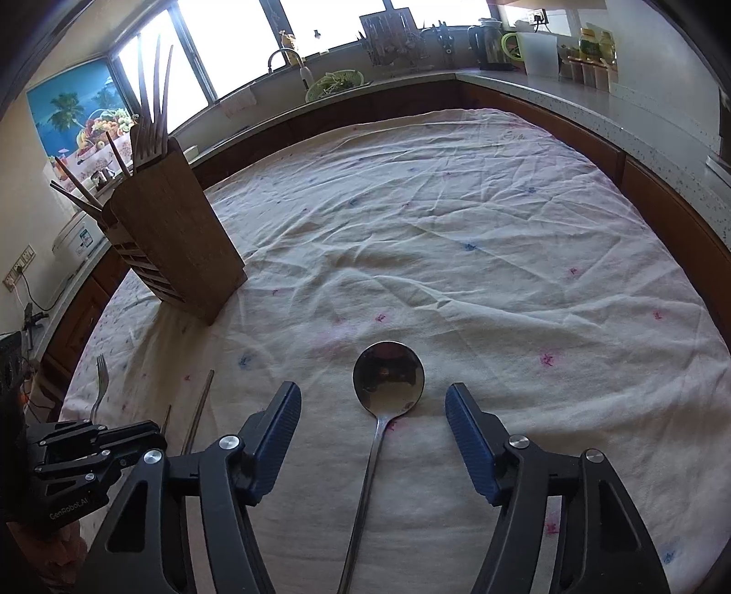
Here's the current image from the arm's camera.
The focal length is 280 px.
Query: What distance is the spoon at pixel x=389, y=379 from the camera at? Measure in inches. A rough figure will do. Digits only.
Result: 5
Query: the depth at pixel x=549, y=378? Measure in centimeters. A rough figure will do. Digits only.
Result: 11
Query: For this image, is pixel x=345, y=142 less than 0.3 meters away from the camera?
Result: Nope.
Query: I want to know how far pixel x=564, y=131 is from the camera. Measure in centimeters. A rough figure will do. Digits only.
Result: 30
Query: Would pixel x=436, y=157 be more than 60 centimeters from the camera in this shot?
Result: Nope.
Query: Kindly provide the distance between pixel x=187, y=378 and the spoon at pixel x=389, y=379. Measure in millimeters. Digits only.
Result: 158
